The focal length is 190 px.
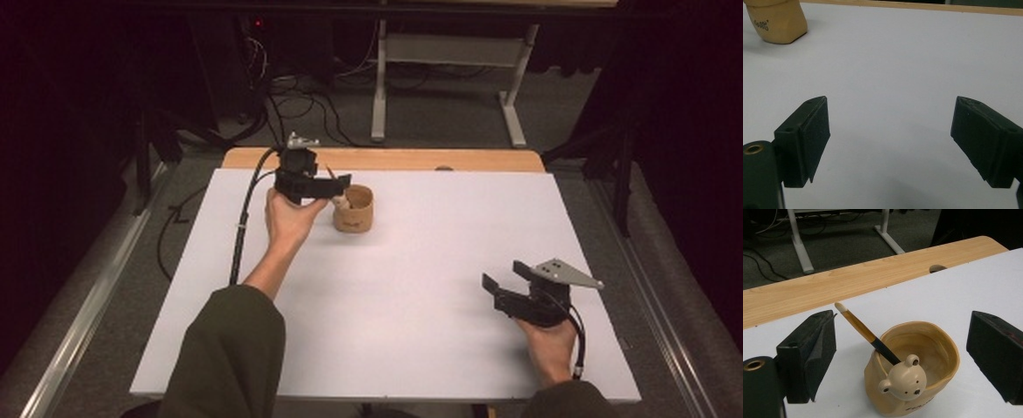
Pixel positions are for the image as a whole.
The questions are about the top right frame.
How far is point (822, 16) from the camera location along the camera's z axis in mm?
367

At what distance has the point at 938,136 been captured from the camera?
15.6cm

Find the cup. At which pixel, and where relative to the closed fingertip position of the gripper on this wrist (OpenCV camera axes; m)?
[777,19], offset (-0.156, -0.130, 0.154)

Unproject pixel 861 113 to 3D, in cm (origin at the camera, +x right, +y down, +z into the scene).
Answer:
(-2.0, 0.9, 17.9)

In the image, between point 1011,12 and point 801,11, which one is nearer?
point 801,11

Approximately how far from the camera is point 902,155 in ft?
0.478

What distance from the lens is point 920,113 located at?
0.174 m

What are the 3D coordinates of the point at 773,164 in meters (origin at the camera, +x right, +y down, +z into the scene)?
(-0.035, 0.019, 0.059)

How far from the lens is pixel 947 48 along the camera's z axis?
0.248m

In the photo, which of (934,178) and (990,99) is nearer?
(934,178)

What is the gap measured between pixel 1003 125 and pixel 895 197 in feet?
0.273

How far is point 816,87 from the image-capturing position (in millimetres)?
212

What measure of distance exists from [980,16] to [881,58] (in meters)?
0.188

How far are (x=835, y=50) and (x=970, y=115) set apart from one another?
22.4 centimetres

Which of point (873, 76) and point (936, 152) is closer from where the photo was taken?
point (936, 152)

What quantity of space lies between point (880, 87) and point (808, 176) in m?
0.140

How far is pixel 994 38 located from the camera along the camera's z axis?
255 mm

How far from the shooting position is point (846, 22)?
337 mm
